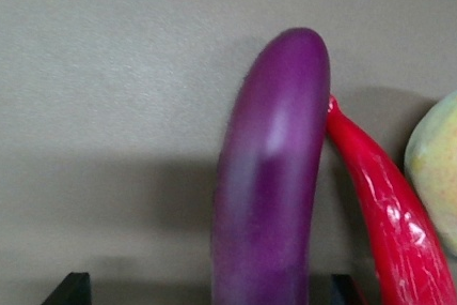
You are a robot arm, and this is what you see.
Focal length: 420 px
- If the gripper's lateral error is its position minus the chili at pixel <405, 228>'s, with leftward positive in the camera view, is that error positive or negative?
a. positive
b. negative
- a.
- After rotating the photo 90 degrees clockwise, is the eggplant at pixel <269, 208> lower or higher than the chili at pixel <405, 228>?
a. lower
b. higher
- b.
